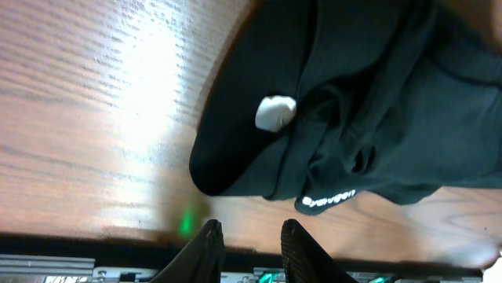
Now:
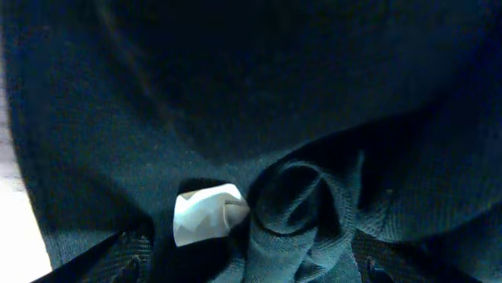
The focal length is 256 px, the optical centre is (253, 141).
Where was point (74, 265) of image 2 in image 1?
on the gripper
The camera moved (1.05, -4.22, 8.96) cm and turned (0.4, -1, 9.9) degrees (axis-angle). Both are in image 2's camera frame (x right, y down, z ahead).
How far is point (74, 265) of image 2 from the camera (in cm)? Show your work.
In image 1: it moves with the camera, so can't triangulate
Depth by eye ≈ 6.1 cm
